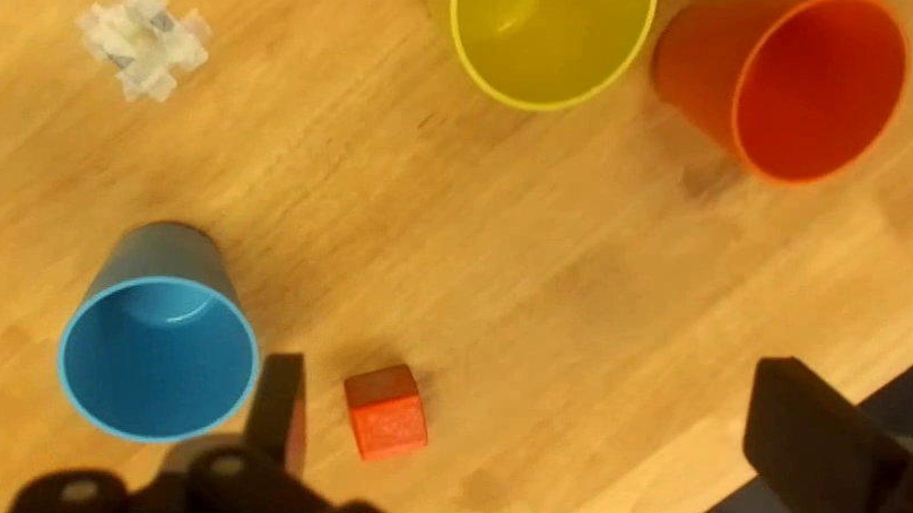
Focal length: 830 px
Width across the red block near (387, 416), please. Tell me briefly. 38 millimeters wide.
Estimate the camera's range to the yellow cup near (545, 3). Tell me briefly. It's roughly 366 millimeters from the lens.
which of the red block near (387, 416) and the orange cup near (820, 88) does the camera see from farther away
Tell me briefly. The red block, I'd say.
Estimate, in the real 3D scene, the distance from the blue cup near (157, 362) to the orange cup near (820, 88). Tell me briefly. About 327 millimeters apart.
